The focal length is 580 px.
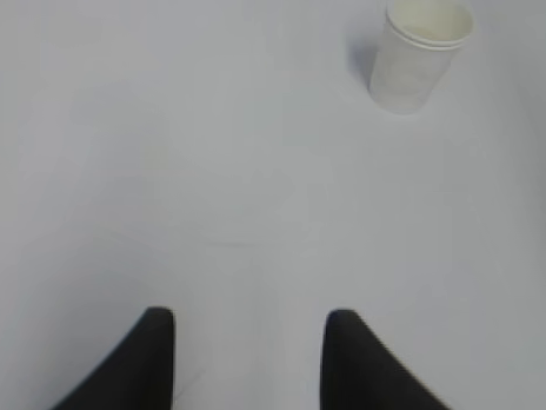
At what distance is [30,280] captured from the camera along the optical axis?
0.370m

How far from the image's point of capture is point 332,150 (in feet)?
1.565

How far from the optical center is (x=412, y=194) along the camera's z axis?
0.460 m

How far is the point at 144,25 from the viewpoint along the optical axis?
1.777 feet

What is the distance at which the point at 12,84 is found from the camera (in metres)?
0.471

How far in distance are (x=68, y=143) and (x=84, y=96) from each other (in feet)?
0.177

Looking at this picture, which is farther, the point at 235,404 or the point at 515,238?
the point at 515,238

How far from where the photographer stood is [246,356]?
361 millimetres

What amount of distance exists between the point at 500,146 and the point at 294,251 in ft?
0.719

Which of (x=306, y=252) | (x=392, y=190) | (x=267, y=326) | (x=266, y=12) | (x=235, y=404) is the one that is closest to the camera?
(x=235, y=404)

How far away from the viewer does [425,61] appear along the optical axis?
0.462 meters

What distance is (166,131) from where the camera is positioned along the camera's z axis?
0.464m

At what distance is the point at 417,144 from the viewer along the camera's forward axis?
0.495 m

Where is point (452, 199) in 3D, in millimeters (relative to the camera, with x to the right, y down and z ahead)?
(140, -4, 463)

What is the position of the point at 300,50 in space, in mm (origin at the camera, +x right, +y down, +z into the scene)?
(26, -148, 552)

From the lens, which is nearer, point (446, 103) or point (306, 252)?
point (306, 252)

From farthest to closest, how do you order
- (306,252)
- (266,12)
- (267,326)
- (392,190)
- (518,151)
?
1. (266,12)
2. (518,151)
3. (392,190)
4. (306,252)
5. (267,326)

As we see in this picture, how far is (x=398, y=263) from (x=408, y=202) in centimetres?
5.9

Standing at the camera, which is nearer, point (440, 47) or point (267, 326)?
point (267, 326)

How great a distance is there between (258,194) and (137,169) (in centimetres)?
9.5

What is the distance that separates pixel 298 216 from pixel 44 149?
0.200m

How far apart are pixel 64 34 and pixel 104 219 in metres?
0.213

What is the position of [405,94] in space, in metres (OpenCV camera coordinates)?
(0.112, -0.093, 0.494)
